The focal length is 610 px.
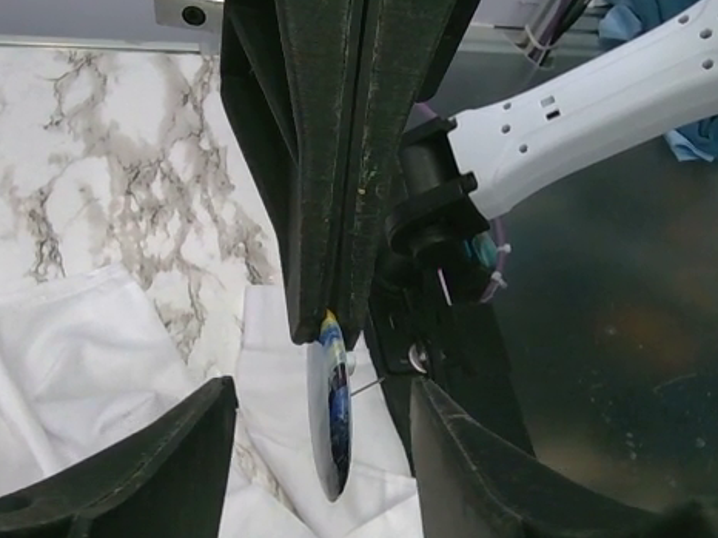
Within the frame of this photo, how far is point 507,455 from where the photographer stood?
0.308 feet

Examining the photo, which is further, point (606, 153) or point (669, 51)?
point (606, 153)

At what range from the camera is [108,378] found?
0.414 meters

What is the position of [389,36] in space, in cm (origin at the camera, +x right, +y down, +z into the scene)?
(0.5, -4.3, 11.4)

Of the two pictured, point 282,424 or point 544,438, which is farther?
point 544,438

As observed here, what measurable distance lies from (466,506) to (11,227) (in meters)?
0.479

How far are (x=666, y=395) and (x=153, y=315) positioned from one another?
460 mm

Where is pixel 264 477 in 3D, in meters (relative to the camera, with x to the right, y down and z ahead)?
(-0.068, 0.150, 0.422)

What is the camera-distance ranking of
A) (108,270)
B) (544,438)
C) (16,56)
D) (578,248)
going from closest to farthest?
(108,270) → (544,438) → (16,56) → (578,248)

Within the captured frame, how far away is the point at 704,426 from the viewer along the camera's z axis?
1.802 feet

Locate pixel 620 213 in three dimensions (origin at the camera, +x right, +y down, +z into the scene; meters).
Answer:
(0.276, -0.058, 0.648)

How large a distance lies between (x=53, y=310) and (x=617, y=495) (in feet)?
1.546

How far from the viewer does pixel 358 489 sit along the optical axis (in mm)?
425

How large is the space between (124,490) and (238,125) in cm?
10.4

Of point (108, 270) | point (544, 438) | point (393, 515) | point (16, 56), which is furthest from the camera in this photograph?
point (16, 56)

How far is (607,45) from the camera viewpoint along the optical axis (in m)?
0.777

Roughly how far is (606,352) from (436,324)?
0.561ft

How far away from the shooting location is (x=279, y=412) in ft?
1.452

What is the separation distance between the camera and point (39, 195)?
480 mm

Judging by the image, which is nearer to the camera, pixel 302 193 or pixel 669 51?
pixel 302 193

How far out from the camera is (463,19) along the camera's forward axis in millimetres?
158

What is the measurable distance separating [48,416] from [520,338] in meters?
0.382

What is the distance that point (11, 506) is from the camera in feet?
0.232
